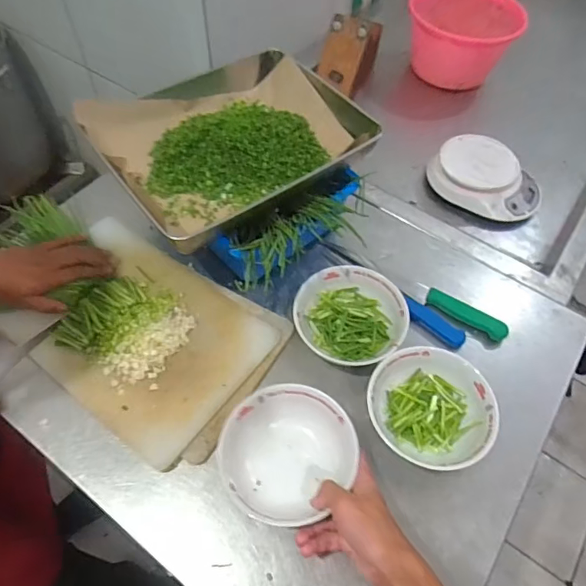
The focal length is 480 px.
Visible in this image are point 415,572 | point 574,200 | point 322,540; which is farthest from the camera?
point 574,200

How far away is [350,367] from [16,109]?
1120 millimetres

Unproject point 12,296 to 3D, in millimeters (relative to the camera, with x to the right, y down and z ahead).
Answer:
(-367, 4, 630)

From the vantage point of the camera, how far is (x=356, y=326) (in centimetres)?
65.3

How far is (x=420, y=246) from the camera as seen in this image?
2.564ft

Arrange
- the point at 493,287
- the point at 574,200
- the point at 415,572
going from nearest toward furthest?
1. the point at 415,572
2. the point at 493,287
3. the point at 574,200

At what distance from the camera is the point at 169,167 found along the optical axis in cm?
69.2

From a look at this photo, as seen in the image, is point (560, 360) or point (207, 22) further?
point (207, 22)

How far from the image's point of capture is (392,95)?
1.03 metres

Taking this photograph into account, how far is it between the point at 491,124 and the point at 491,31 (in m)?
0.20

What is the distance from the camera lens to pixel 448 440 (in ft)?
1.92

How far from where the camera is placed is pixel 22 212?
0.74 metres

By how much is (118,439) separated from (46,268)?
0.834 ft

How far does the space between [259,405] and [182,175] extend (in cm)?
34.4

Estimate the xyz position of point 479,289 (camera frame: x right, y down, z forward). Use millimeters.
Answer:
(289, -5, 742)

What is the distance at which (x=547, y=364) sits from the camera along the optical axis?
2.181 ft

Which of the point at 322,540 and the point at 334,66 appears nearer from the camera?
the point at 322,540

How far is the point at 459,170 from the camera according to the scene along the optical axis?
820mm

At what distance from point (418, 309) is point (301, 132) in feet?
1.05

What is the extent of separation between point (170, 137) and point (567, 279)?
0.64m

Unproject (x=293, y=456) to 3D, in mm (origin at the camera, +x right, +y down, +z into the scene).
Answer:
(0, 189, 556)

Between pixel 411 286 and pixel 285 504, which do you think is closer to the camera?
pixel 285 504

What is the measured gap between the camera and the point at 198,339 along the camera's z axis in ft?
2.11
